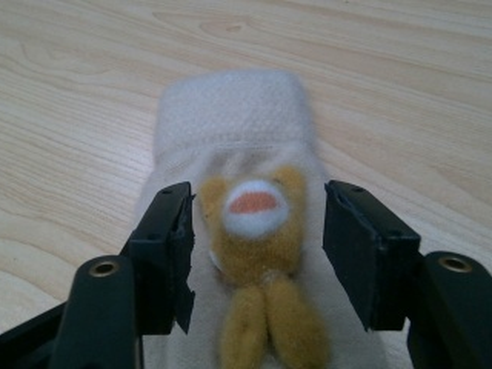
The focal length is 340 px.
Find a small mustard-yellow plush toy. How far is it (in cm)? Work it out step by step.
Location: (252, 206)
Edge pixels: (251, 178), (273, 346)
Span in pixels = √((273 − 251)² + (346 − 178)²) = 169 px
Physical span ≈ 5.6 cm
Distance from the camera = focal length × physical span ÷ span in pixels = 340 × 5.6 ÷ 169 = 11.3 cm
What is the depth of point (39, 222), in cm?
15.5
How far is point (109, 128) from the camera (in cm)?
18.2
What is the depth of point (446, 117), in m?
0.165
